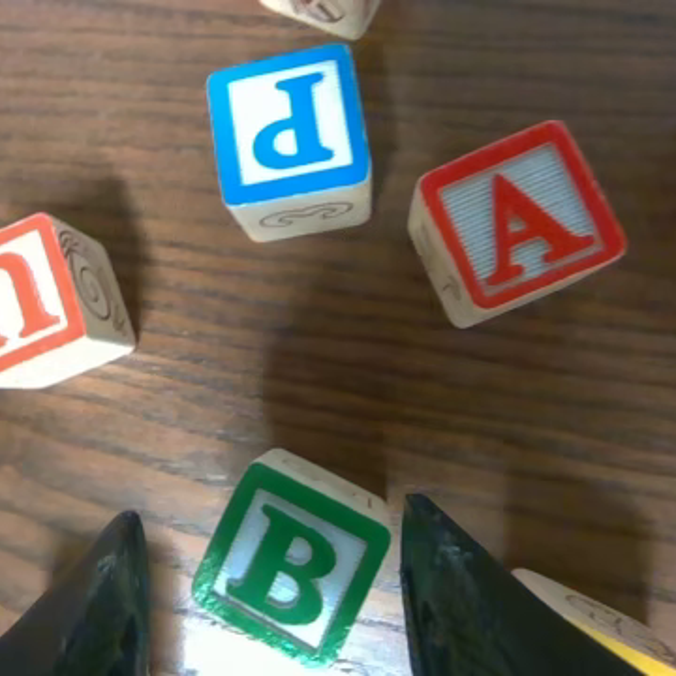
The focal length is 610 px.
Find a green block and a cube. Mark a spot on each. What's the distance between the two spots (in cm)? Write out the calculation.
Green block: pixel (303, 537), depth: about 11.3 cm
Cube: pixel (286, 106), depth: about 12.3 cm
Offset across the image: about 8.4 cm
Depth offset = 12.3 - 11.3 = 1.0 cm
Straight-line distance = sqrt(offset across the image^2 + depth offset^2) = sqrt(8.4^2 + 1.0^2) = 8.5 cm
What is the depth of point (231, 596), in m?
0.115
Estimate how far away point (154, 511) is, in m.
0.150
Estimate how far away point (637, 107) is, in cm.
13.9
